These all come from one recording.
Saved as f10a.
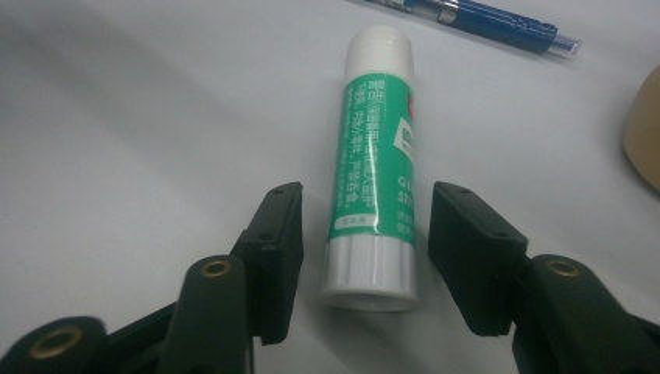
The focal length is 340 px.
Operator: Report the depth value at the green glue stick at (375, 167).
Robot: Approx. 9.5 cm.
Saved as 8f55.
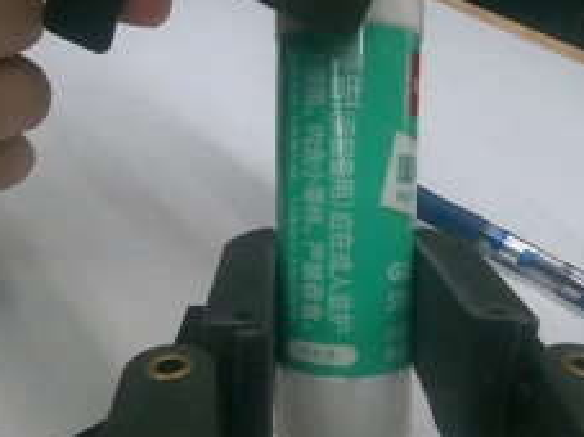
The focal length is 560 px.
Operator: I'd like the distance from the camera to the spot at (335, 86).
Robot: Approx. 7.8 cm.
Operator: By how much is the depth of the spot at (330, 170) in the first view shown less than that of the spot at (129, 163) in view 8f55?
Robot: 12.4 cm.
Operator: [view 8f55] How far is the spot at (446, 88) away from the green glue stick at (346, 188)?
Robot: Approx. 30.5 cm.
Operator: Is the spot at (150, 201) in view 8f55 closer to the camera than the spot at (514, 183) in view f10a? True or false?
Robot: False.
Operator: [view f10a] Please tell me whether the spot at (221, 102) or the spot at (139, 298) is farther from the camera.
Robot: The spot at (221, 102).
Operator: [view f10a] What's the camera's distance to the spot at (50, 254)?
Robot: Approx. 10.8 cm.
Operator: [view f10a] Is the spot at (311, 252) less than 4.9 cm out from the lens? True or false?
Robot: False.
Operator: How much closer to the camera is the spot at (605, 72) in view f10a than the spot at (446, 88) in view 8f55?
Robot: 21.5 cm.
